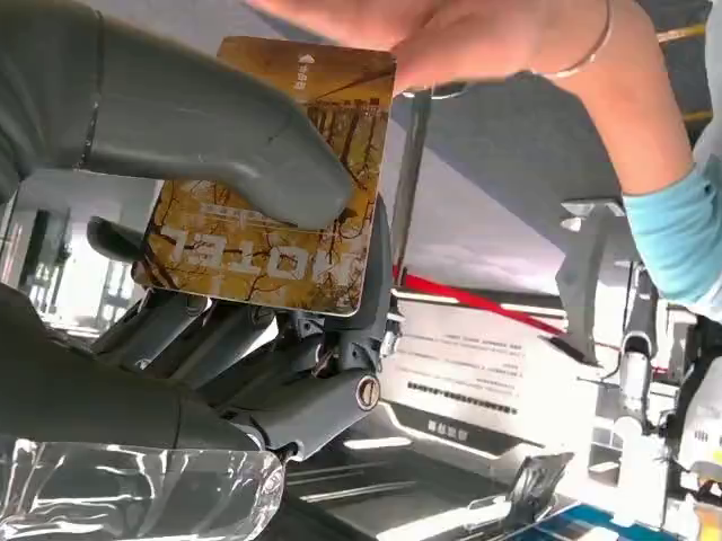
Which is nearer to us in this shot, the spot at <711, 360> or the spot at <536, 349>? spot at <711, 360>
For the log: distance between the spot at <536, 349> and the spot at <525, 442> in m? 1.24
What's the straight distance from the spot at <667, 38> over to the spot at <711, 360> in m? 0.98
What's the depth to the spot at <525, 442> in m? 6.54
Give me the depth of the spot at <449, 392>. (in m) 7.18
